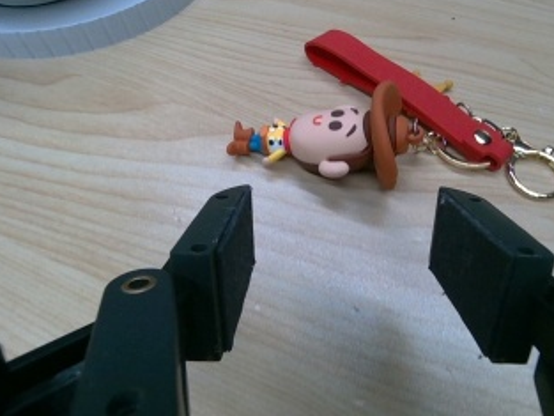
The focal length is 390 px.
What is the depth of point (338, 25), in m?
0.214
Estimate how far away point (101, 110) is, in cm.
17.9
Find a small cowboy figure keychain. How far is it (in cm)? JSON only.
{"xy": [346, 138], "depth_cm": 13.9}
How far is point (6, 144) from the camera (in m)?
0.169
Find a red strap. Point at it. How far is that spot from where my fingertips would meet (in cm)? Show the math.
Where the fingertips would meet: at (342, 233), depth: about 11.2 cm
Red strap: at (337, 52), depth: about 17.9 cm
Ahead = object depth - fingertip depth = 17.9 - 11.2 = 6.7 cm
Right of the fingertips: about 0.3 cm
Down from the fingertips: about -7.9 cm
Straight-line distance = sqrt(ahead^2 + right^2 + down^2) = sqrt(6.7^2 + 0.3^2 + (-7.9)^2) = 10.4 cm
